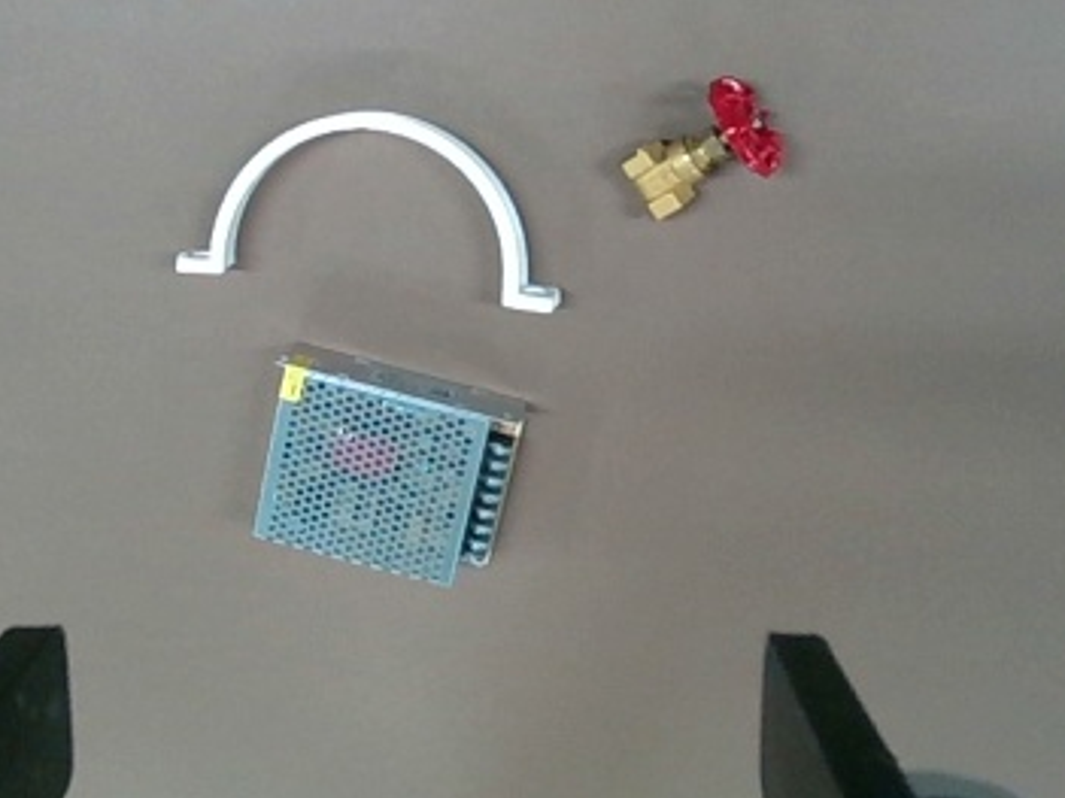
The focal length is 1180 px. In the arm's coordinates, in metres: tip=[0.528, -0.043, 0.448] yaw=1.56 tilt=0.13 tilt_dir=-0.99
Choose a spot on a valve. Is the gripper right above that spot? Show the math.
Valve: at (672, 165)
Spot straight below the gripper: (564, 231)
Gap right in the image ~ 0.054 m
Gap up in the image ~ 0.037 m
Image right, in the arm's axes = (cos(yaw), sin(yaw)) = (cos(1.56), sin(1.56)) = (0.011, 1.000)
Image up, in the arm's axes = (-sin(yaw), cos(yaw)) = (-1.000, 0.011)
Move = gap right * image right + gap up * image up = 0.054 * (0.011, 1.000) + 0.037 * (-1.000, 0.011) = (-0.036, 0.054) m
Target = tip + move = (0.528, -0.043) + (-0.036, 0.054) = (0.492, 0.011) m
Distance to move = sqrt((-0.036)**2 + 0.054**2) = 0.065 m
Lined up (within 0.02 m)? 0.065 >= 0.02, so no
